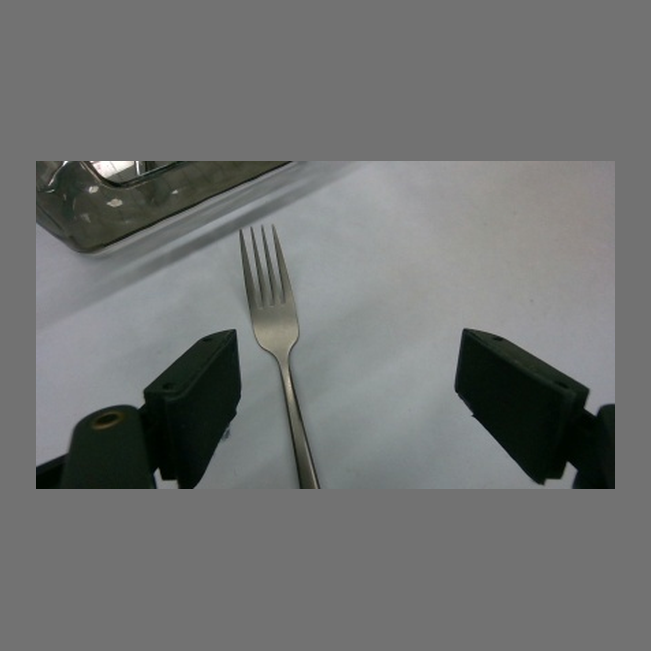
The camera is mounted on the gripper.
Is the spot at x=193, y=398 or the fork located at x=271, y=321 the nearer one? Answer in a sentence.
Between the fork located at x=271, y=321 and the spot at x=193, y=398, the nearer to the camera turns out to be the spot at x=193, y=398.
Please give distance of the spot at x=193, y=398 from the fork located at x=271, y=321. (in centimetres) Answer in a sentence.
The distance of the spot at x=193, y=398 from the fork located at x=271, y=321 is about 8.9 cm.
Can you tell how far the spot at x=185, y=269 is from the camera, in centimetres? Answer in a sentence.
The spot at x=185, y=269 has a depth from the camera of 15.9 cm.
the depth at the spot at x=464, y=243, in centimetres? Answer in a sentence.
The distance from the camera to the spot at x=464, y=243 is 18.4 cm.
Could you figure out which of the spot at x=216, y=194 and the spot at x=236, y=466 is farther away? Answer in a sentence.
In this photo, of the spot at x=216, y=194 and the spot at x=236, y=466, the more distant one is the spot at x=216, y=194.
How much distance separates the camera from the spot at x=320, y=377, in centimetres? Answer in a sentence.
The camera sees the spot at x=320, y=377 at a depth of 15.0 cm.
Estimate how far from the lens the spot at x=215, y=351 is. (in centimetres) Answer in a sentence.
The estimated depth of the spot at x=215, y=351 from the camera is 8.2 cm.
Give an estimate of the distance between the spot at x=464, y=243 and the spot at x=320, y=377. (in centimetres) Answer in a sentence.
From the spot at x=464, y=243 to the spot at x=320, y=377 it is 12.3 cm.
